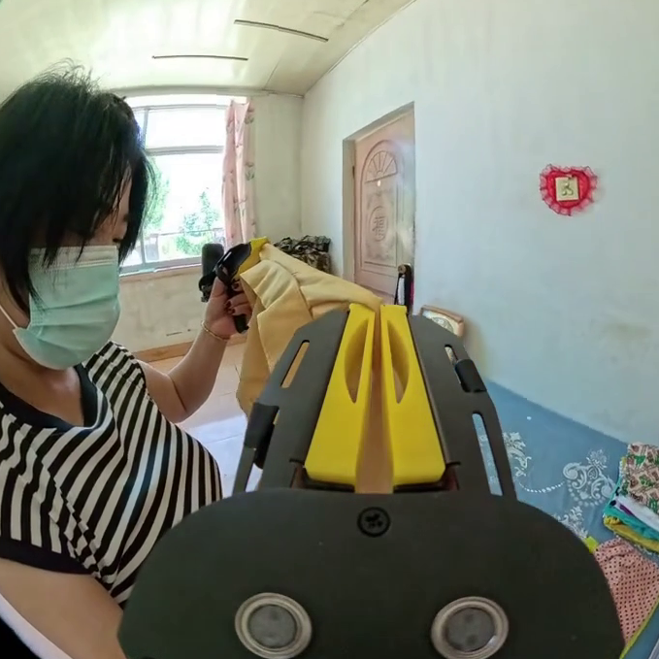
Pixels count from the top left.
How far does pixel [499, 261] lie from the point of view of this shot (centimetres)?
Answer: About 129.2 centimetres.
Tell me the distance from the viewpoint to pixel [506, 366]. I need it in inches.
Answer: Depth: 54.3 inches.
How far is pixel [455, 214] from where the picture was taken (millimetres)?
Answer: I'd say 1472 millimetres.
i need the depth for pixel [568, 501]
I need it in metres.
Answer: About 0.659 metres.
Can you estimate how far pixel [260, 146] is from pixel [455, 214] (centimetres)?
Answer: roughly 264.9 centimetres
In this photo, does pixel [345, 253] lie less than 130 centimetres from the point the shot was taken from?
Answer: No
